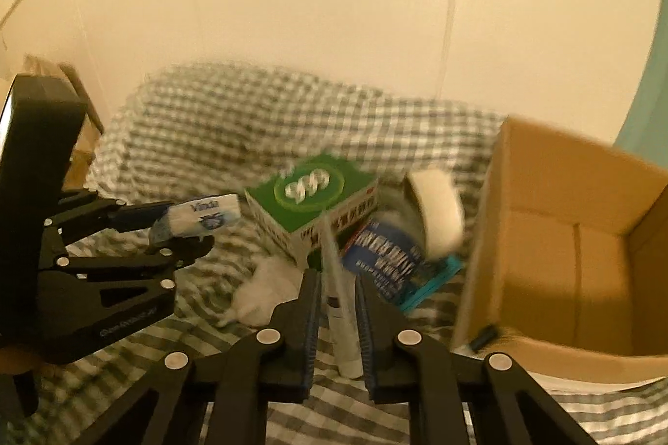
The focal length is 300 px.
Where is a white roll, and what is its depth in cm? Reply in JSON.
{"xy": [437, 211], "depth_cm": 21.0}
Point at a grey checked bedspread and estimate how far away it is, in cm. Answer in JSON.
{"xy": [338, 435], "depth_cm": 13.5}
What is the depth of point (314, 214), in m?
0.23
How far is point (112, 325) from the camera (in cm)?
9.3
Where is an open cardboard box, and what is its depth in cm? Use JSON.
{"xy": [581, 255], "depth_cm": 21.2}
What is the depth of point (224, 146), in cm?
36.5
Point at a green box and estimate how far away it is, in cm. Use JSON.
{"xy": [313, 196], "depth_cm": 23.7}
